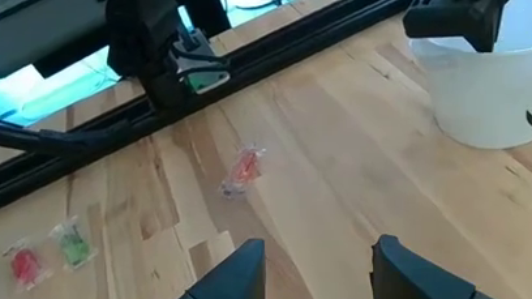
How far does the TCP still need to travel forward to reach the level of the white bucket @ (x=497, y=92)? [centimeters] 25.0 cm.
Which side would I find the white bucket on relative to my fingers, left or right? Right.
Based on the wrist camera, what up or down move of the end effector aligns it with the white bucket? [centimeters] 0.5 cm up.
